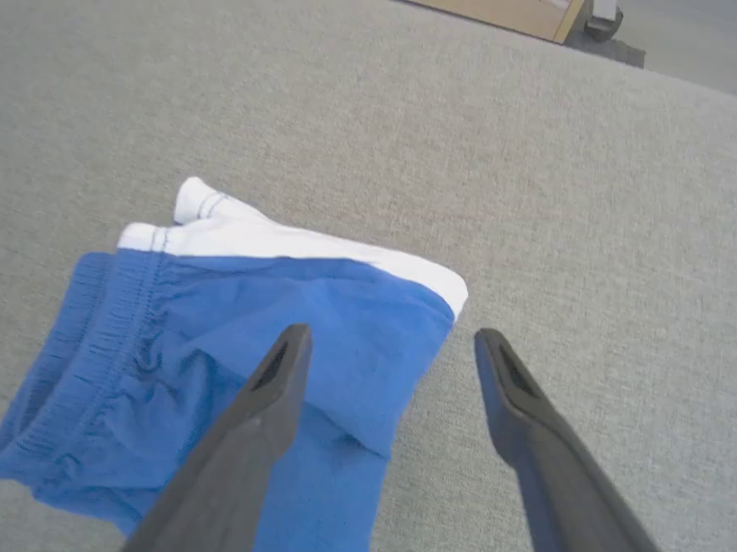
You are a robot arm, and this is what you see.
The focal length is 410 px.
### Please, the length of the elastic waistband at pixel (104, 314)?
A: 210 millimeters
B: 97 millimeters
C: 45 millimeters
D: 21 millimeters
B

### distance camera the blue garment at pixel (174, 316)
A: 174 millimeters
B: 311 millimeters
A

